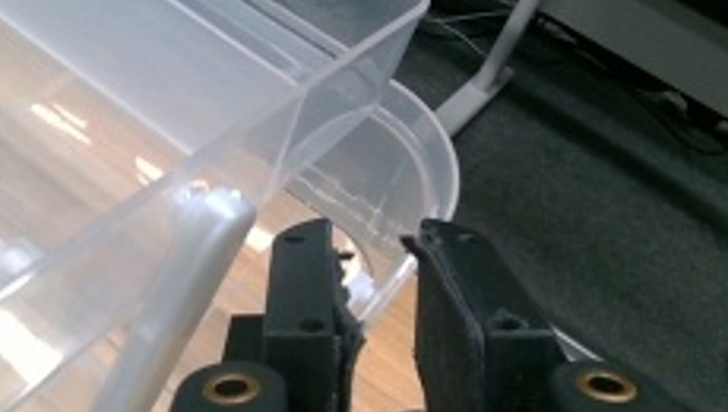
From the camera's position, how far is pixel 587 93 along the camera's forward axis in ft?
5.932

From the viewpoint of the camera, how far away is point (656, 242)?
4.944 ft

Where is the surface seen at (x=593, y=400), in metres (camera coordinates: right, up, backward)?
(0.023, -0.019, -0.069)

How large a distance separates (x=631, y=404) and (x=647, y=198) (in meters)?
1.647

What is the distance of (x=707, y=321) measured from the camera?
1.388m

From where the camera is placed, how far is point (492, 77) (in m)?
1.613

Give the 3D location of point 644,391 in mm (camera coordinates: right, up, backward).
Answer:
(28, -19, -70)

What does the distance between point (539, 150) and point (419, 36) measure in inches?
16.90

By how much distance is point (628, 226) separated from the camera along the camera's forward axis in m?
1.510

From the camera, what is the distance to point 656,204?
62.63 inches

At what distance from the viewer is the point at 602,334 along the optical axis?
4.202 feet

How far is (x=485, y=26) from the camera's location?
1838 millimetres

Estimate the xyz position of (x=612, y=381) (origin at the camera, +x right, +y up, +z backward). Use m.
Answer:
(0.026, -0.018, -0.073)

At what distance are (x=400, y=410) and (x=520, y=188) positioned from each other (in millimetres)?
1238

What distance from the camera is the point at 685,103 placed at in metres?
1.816
